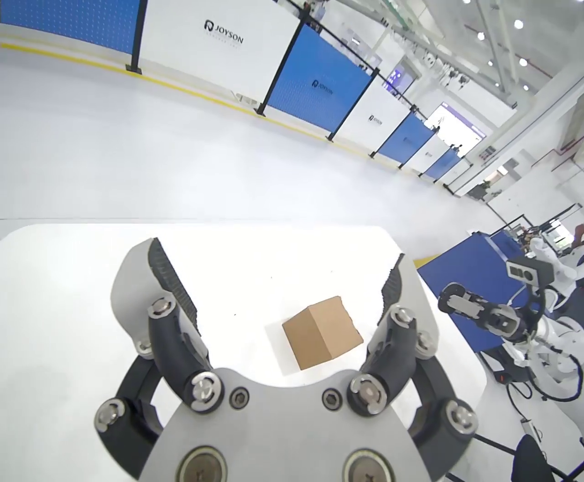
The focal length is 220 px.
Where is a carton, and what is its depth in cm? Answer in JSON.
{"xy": [322, 337], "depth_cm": 31.6}
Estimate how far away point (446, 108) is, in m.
4.808
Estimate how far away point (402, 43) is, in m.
3.833
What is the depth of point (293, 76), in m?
2.651
